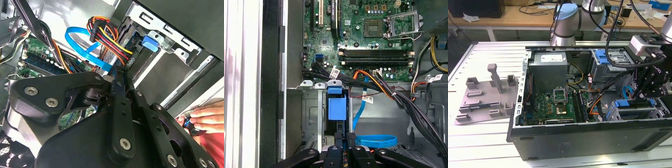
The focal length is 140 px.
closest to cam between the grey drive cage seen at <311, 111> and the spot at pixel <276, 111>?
the spot at pixel <276, 111>
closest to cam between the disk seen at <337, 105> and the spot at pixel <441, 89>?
the disk seen at <337, 105>
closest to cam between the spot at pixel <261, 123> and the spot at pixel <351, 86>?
the spot at pixel <261, 123>
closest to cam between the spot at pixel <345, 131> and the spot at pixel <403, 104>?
the spot at pixel <345, 131>
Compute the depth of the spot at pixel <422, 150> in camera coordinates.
27.2 cm
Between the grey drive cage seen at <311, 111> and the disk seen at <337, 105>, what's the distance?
16.7 cm
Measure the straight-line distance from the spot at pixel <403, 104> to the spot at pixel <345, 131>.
13.2 cm
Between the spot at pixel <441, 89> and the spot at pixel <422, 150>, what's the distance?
13.5 cm
